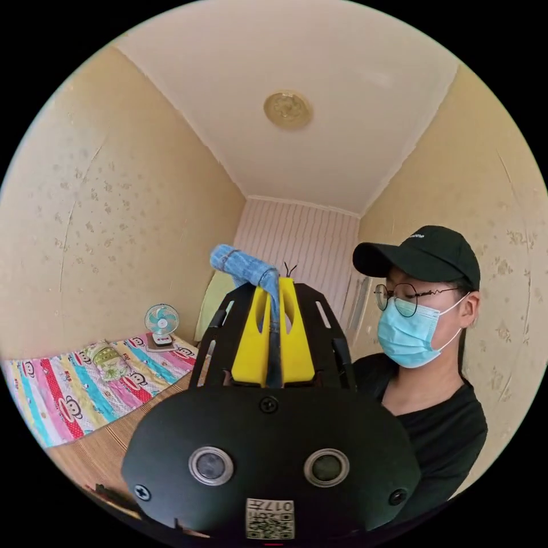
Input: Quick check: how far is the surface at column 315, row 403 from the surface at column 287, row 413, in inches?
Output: 0.4 in
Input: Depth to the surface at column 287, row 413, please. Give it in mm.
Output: 43 mm
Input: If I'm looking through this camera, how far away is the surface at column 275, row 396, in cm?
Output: 4.9 cm
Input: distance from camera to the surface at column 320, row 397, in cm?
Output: 4.8 cm
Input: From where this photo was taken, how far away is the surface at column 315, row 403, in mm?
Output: 46 mm
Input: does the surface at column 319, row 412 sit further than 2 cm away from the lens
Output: yep
